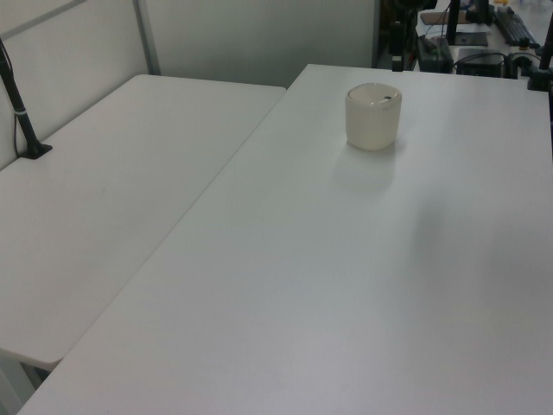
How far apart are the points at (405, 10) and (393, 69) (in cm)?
11.0
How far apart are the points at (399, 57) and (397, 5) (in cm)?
9.4
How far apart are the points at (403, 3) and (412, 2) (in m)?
0.015
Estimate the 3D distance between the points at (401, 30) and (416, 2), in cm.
5.8
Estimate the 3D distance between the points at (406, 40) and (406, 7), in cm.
6.0
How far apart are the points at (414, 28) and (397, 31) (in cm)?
10.4
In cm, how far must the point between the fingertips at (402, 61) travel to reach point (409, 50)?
4.3
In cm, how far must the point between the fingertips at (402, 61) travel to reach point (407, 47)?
4.4
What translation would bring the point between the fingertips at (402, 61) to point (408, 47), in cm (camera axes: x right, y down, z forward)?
1.8, -3.4, 2.1
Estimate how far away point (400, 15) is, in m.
0.969
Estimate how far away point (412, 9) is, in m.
0.960
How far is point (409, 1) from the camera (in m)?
0.951
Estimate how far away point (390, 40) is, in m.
0.972
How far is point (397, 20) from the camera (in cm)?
97.5
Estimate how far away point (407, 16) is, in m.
0.971
